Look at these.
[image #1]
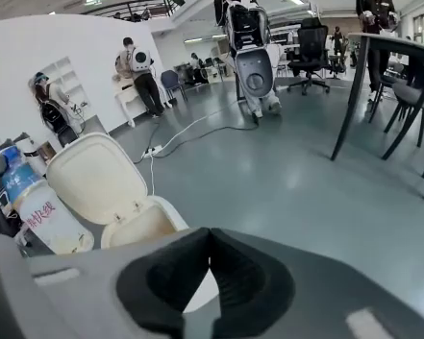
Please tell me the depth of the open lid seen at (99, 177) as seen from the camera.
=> 1.0ft
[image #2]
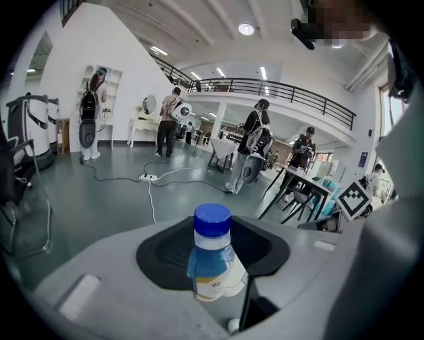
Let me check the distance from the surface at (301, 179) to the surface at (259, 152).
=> 2.3ft
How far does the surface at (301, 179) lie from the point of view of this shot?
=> 2.9ft
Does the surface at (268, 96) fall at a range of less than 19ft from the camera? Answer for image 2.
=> Yes
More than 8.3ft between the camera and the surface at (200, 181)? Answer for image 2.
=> No
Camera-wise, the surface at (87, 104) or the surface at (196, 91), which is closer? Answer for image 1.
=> The surface at (87, 104)
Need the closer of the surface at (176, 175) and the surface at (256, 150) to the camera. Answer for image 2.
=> The surface at (256, 150)
